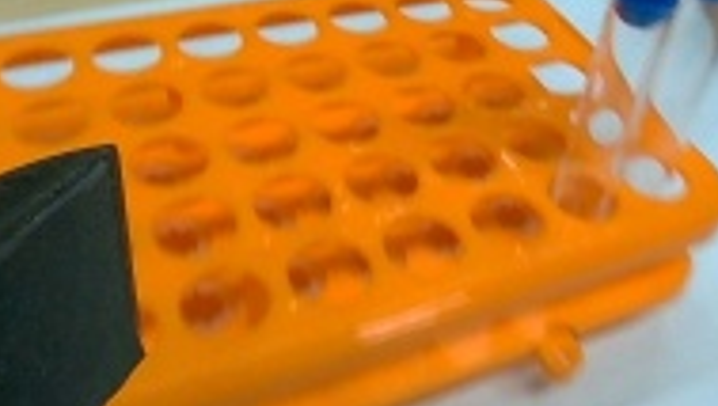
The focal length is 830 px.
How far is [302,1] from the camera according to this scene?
25.2 cm

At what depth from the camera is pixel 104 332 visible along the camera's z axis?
0.085 meters

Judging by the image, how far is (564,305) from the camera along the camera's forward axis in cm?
20.8

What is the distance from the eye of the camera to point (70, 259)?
0.079 metres

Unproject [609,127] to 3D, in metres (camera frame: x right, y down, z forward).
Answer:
(0.059, -0.018, 0.187)

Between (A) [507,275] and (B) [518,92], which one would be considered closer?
(A) [507,275]

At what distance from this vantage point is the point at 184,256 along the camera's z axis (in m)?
0.181

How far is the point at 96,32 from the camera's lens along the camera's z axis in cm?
23.3

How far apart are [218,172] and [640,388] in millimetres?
125

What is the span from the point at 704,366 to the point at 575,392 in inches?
1.59

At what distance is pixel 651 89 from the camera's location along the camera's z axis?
7.01 inches

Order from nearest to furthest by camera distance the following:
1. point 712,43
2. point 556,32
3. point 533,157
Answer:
1. point 712,43
2. point 533,157
3. point 556,32

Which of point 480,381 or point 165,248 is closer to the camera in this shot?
point 165,248

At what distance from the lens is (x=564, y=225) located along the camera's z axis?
194mm

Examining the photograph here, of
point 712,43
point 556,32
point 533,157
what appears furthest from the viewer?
point 556,32

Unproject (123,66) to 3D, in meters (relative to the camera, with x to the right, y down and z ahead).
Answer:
(-0.065, -0.038, 0.236)

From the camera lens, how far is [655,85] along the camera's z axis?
181 mm

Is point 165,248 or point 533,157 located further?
point 533,157

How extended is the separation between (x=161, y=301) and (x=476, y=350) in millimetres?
76

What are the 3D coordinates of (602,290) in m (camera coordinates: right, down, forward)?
(0.064, 0.023, 0.212)

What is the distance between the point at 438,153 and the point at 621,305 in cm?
6.3

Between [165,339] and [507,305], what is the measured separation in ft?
0.244

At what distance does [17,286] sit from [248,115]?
5.70 inches
